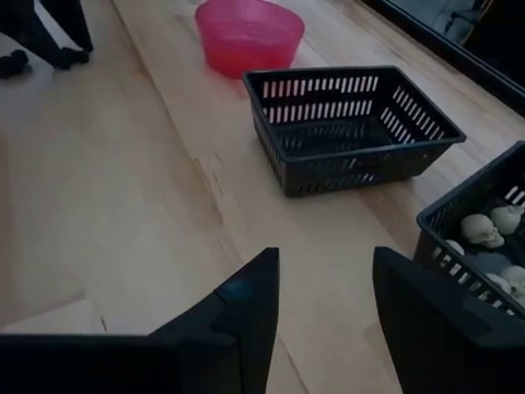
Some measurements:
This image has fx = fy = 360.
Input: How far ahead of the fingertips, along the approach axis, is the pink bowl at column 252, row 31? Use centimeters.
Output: 37.6 cm
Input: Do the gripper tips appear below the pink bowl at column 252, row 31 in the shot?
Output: yes
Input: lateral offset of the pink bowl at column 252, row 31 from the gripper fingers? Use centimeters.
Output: 5.9 cm left
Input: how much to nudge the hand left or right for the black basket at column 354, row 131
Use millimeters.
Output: 50 mm right
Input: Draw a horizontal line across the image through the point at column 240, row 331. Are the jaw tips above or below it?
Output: above
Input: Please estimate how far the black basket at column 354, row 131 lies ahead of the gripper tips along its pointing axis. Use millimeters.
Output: 249 mm
